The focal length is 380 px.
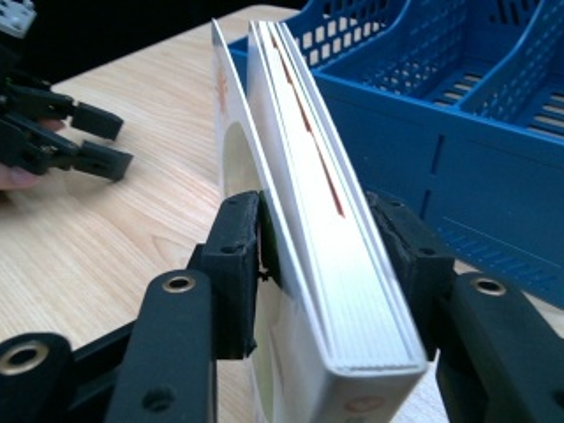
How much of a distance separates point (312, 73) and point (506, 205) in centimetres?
12.7

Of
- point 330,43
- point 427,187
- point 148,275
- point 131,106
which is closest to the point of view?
point 427,187

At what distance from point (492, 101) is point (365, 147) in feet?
0.30

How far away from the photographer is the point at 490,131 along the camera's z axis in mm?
174

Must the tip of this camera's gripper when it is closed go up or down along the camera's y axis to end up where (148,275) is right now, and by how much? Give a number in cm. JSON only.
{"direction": "down", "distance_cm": 3.4}

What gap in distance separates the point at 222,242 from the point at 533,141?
0.498 ft

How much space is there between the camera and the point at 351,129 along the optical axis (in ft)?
0.75

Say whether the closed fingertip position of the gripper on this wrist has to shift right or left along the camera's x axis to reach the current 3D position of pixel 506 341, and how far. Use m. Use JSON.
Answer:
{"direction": "right", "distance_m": 0.026}

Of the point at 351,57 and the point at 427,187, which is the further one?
the point at 351,57

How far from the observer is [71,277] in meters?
0.24

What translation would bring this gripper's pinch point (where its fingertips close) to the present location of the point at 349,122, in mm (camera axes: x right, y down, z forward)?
(32, -59, 113)

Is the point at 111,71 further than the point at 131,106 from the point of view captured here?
Yes

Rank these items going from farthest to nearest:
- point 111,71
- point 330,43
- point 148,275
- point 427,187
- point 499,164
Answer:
1. point 111,71
2. point 330,43
3. point 148,275
4. point 427,187
5. point 499,164

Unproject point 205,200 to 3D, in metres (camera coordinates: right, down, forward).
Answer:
(-0.057, -0.009, 0.287)

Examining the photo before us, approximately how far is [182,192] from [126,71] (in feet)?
0.91

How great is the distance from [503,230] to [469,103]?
0.07 meters

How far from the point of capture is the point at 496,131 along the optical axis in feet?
0.57

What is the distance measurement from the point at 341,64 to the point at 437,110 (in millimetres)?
84

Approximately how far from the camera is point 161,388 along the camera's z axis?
4.9 cm

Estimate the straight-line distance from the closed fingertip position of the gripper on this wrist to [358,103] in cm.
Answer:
12.6

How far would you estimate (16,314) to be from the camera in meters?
0.22

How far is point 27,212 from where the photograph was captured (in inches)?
11.51

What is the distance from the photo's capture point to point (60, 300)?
0.747 ft

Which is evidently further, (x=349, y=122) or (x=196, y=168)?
(x=196, y=168)

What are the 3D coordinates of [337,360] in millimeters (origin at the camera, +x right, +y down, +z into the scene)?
(9, 24, 63)

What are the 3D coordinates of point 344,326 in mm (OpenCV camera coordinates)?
(11, 20, 67)

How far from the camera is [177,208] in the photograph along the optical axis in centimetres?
28.2
